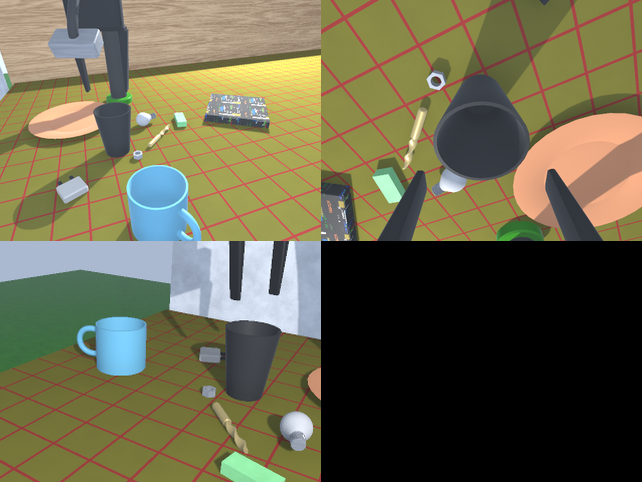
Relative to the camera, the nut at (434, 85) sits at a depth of 24.6 cm.
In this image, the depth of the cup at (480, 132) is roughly 24.1 cm.
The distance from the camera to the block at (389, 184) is 31.4 cm.
